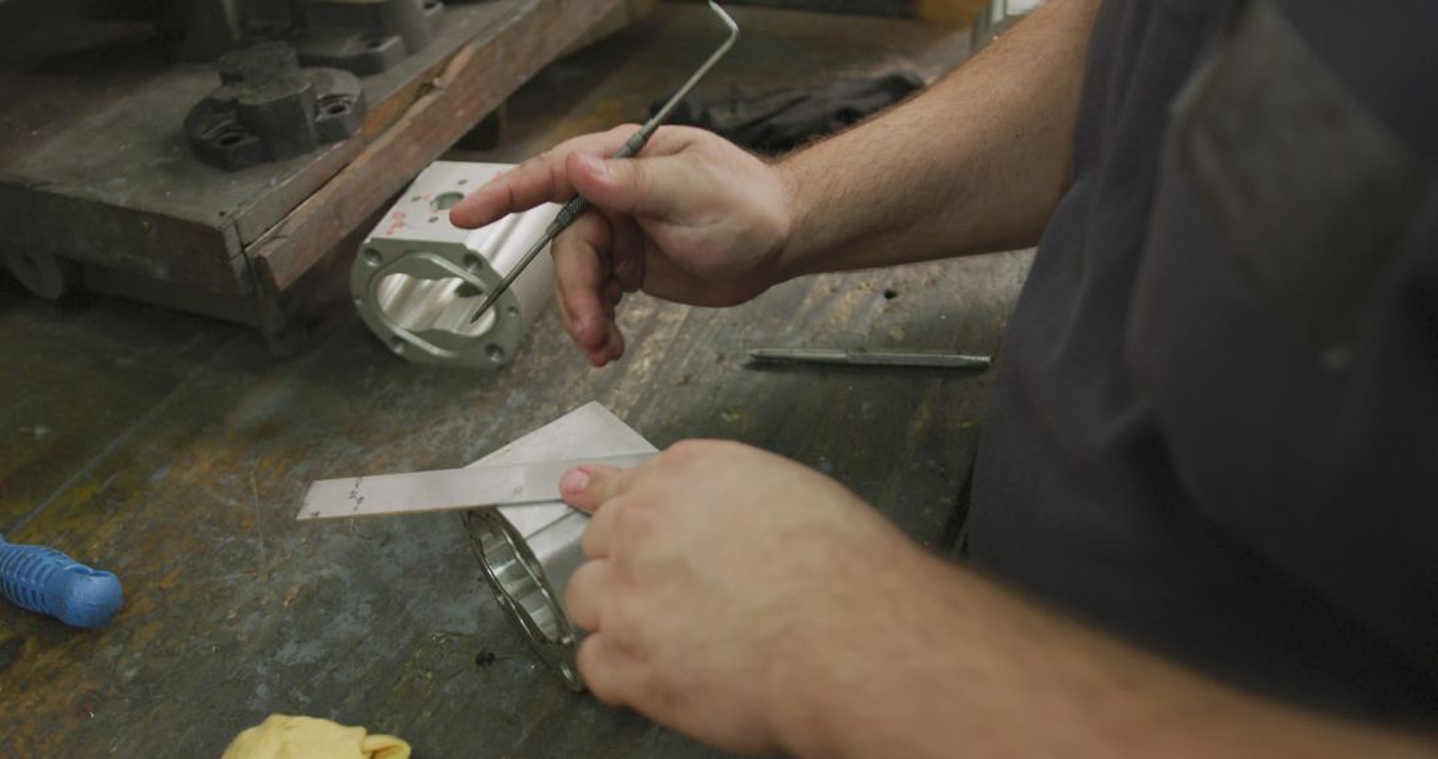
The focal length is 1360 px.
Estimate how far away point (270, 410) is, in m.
0.69
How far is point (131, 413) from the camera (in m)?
0.68
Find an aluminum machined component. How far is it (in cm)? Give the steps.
Pixel: (545, 535)
Edge pixels: (525, 635), (574, 412)
Apparent size = √((574 - 525)² + (635 - 412)²) = 228 px
Actual size ≈ 9.5 cm
Depth = focal length × actual size / apparent size = 1360 × 9.5 / 228 = 56.7 cm
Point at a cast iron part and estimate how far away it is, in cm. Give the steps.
Pixel: (272, 108)
Edge pixels: (184, 127), (362, 89)
Apparent size = √((362 - 184)² + (127 - 89)²) = 182 px
Actual size ≈ 9.2 cm
Depth = focal length × actual size / apparent size = 1360 × 9.2 / 182 = 68.7 cm
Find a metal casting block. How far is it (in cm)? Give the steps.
Pixel: (450, 273)
Edge pixels: (433, 362), (470, 164)
Apparent size = √((470 - 433)² + (362 - 164)²) = 201 px
Actual size ≈ 10.4 cm
Depth = focal length × actual size / apparent size = 1360 × 10.4 / 201 = 70.4 cm
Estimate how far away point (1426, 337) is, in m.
0.37
